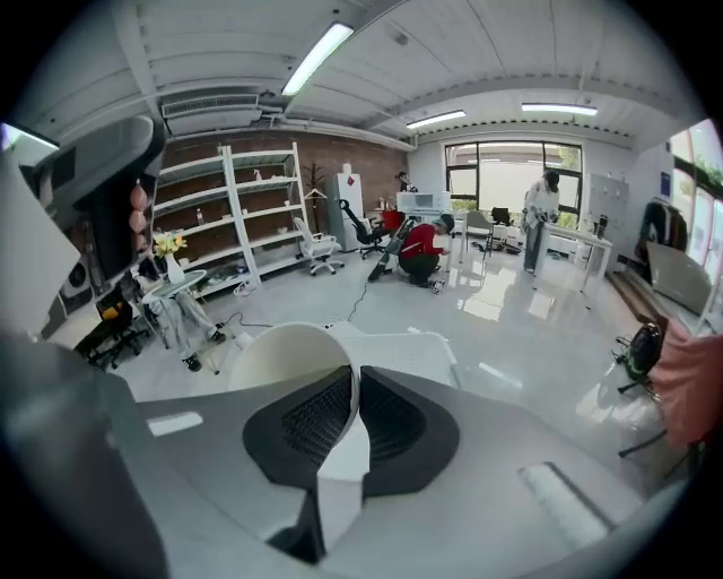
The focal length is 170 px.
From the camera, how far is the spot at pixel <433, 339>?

Approximately 33.3 cm.

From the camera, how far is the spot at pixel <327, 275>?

Approximately 243.6 cm.

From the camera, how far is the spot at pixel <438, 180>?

Approximately 418.2 cm.

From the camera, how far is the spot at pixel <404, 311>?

Approximately 153.1 cm.

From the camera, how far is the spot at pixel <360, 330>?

Approximately 136.3 cm.

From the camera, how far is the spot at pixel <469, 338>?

Approximately 112.4 cm.

